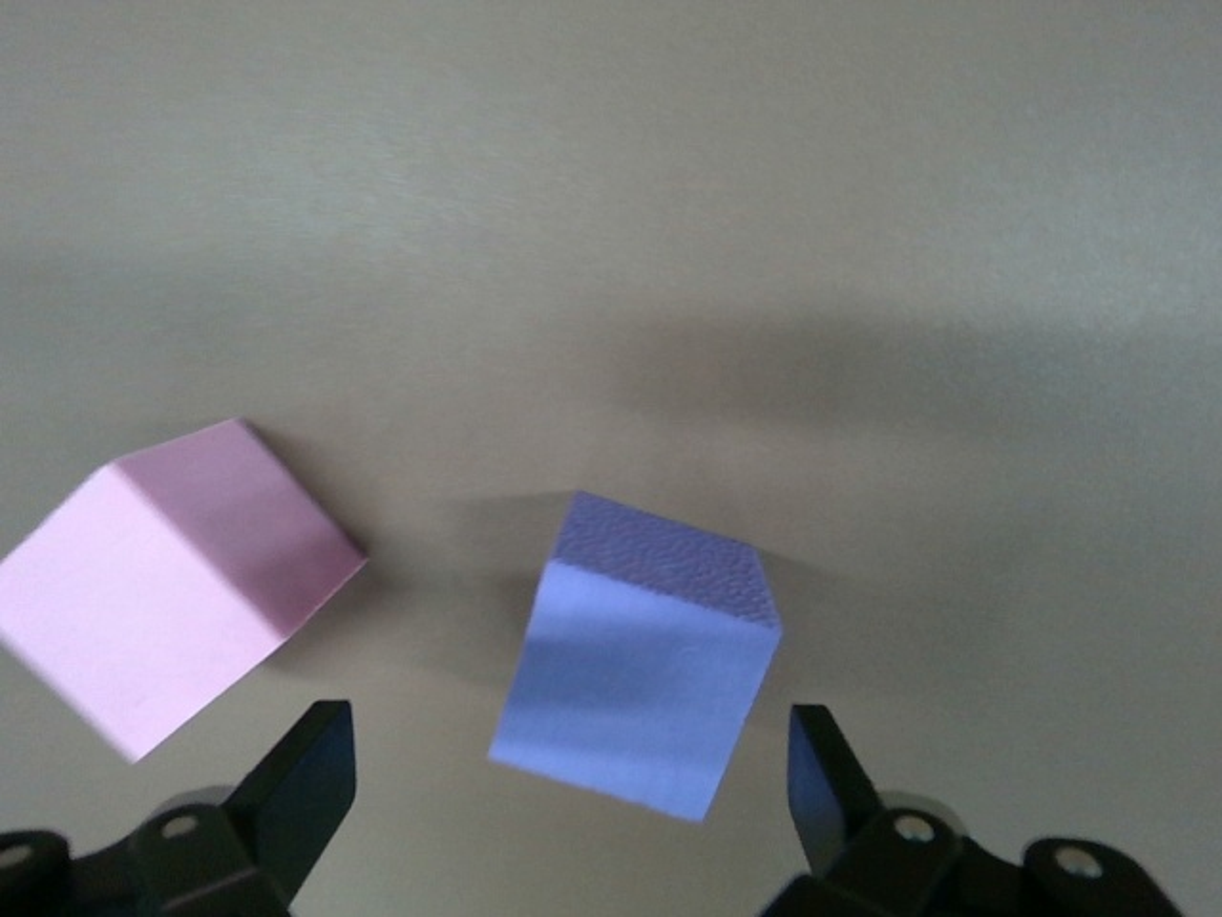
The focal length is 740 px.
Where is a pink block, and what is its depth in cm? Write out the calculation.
Pixel: (163, 574)
Endpoints: (81, 486), (248, 670)
Apparent span = √((248 - 81)² + (670 - 486)²) = 248 px
Physical span ≈ 6.1 cm
Distance = focal length · physical span / apparent span = 740 · 6.1 / 248 = 18.2 cm
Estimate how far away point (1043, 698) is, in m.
0.25
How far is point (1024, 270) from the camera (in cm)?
21.4
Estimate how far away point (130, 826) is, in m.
0.28
